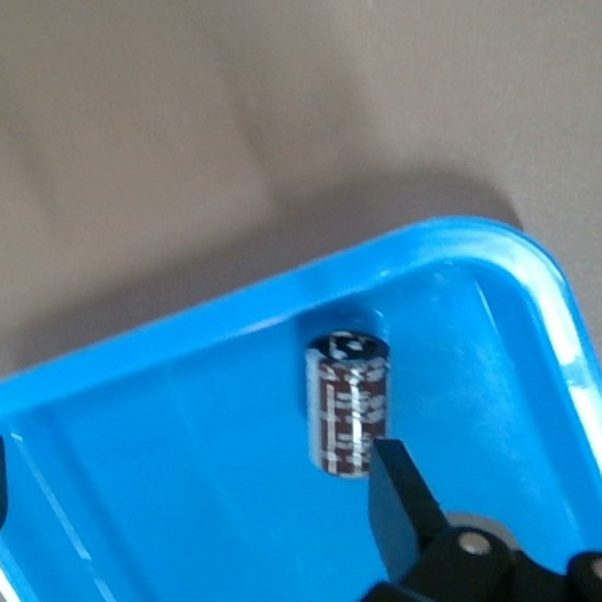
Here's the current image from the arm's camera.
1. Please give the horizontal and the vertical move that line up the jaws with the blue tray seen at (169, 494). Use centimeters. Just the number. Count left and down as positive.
+1.6, +6.3
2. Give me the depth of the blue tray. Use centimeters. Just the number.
27.9
